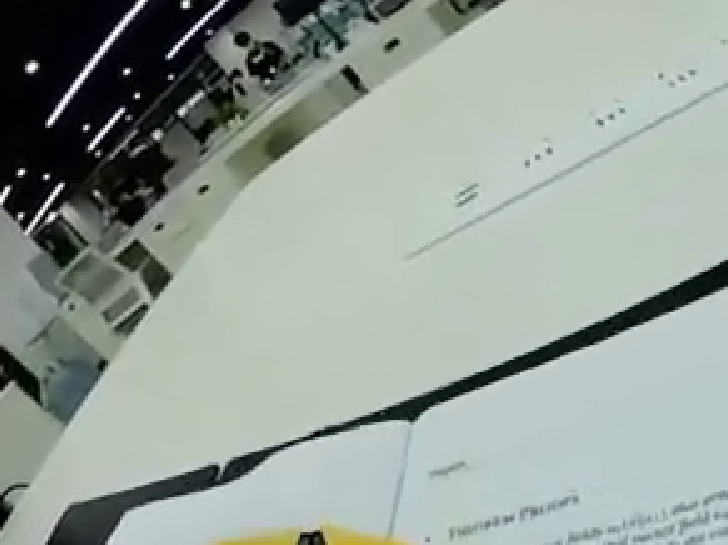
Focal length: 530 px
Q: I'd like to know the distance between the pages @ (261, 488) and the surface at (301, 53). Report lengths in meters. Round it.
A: I get 5.69 meters.
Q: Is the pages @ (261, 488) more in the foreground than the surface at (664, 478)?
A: No.
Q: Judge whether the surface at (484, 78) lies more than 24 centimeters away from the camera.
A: Yes.
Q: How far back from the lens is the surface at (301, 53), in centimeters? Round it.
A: It's about 530 centimeters away.
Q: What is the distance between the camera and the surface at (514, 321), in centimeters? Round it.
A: Somewhere near 18 centimeters.
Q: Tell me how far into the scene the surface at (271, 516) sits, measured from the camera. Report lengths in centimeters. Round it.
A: It's roughly 17 centimeters from the lens.
